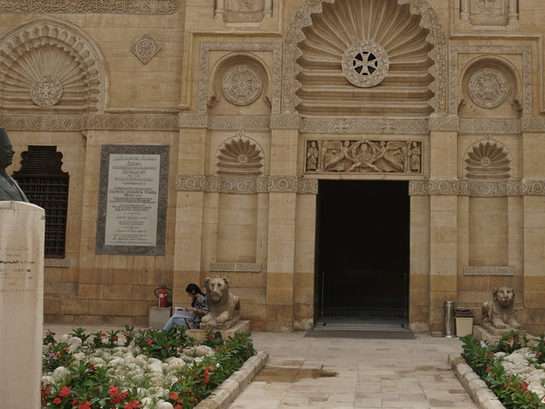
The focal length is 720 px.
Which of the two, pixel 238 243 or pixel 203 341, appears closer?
pixel 203 341

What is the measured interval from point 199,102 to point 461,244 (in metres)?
6.64

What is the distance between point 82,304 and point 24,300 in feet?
35.5

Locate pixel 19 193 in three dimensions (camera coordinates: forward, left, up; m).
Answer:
(6.83, 2.24, 0.11)

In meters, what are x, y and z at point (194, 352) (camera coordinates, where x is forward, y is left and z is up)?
(11.41, 1.16, -2.24)

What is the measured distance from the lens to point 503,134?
1574 centimetres

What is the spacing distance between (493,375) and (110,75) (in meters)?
11.5

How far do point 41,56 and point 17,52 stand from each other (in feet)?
1.83

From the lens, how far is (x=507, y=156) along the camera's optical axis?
1571 cm

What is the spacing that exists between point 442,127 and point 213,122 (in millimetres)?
5152

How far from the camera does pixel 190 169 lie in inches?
642

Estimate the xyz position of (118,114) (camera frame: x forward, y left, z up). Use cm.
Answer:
(1704, 349, 209)

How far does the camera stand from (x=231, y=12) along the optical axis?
16728mm

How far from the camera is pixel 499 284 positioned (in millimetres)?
15462

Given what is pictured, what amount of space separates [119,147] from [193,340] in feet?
20.4

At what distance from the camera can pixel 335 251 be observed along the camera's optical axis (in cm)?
2098

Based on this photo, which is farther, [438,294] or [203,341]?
[438,294]

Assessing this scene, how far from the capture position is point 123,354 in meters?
11.4

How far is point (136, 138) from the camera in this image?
55.6ft

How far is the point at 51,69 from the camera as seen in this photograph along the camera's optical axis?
17.7 m
